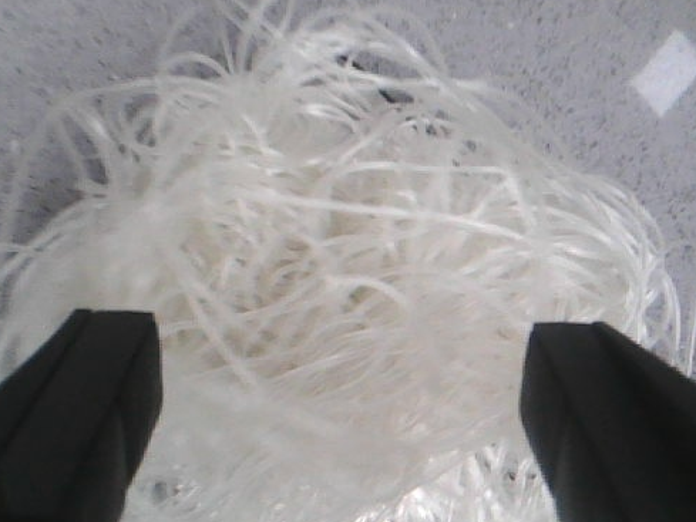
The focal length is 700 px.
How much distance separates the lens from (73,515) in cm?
7.3

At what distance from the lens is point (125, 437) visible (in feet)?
0.303

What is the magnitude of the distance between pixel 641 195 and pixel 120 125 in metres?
0.224

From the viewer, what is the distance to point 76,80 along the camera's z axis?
0.256 m

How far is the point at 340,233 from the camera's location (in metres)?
0.242

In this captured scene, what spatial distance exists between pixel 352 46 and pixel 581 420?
0.231m

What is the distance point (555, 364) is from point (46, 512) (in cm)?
6.5

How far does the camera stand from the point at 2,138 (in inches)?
9.70

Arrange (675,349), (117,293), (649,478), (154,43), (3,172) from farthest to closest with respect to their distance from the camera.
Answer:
(675,349)
(154,43)
(3,172)
(117,293)
(649,478)

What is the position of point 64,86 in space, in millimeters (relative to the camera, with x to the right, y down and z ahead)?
(-105, -65, 255)

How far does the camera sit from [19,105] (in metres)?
0.250

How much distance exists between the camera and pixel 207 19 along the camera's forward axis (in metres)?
0.273

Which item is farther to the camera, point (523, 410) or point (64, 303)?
point (64, 303)

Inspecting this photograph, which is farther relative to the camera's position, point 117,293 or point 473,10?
point 473,10

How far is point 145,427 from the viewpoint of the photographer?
102mm

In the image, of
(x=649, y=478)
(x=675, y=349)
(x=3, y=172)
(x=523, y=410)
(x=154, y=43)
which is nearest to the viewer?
(x=649, y=478)

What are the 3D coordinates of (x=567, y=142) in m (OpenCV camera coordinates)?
(0.097, -0.052, 0.307)

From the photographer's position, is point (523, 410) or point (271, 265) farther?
point (271, 265)

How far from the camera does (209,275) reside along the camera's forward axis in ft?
0.753

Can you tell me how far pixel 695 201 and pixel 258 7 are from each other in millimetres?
213

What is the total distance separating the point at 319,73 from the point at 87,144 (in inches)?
3.54

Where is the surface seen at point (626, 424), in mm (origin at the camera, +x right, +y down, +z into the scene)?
(33, 19, 85)

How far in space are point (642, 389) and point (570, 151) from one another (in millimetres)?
235
